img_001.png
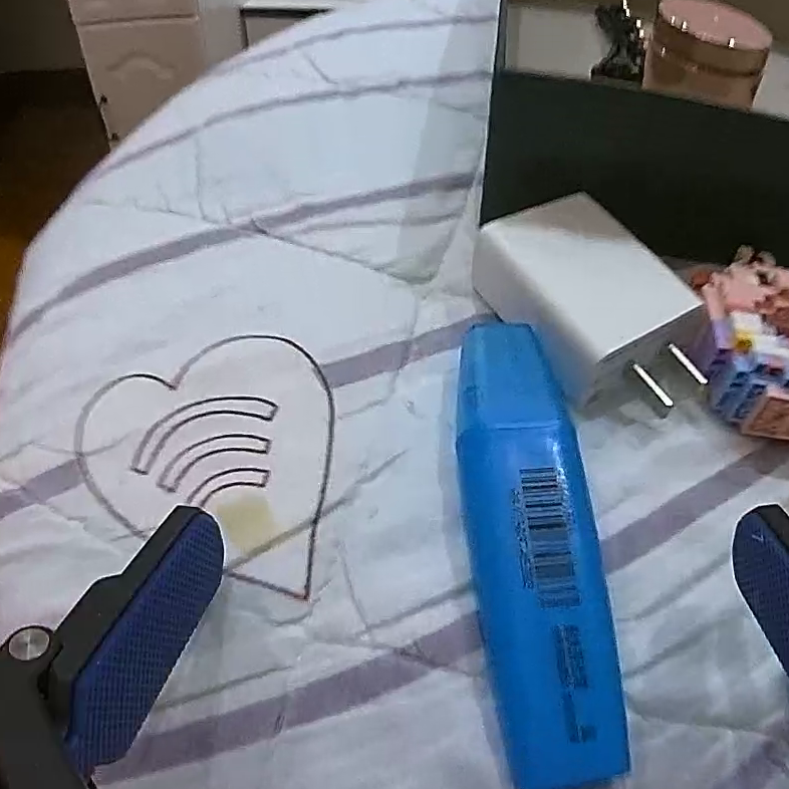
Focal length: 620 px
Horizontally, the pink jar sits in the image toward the right.
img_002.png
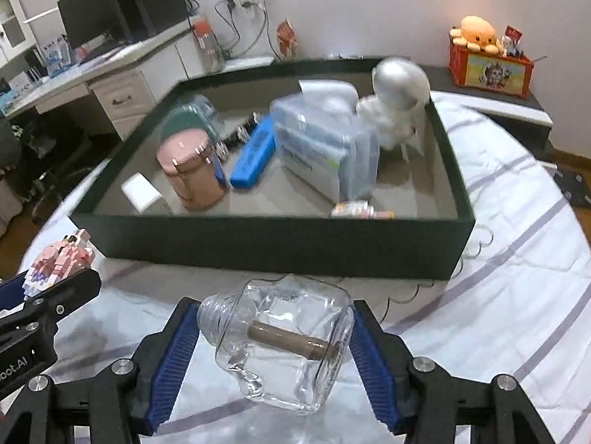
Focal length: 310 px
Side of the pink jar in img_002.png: left.
